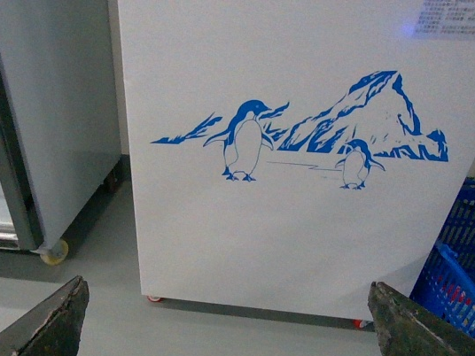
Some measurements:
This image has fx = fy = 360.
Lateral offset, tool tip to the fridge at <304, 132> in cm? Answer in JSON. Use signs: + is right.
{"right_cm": 14.5}
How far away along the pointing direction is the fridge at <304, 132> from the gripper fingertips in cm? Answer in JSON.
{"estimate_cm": 41.6}
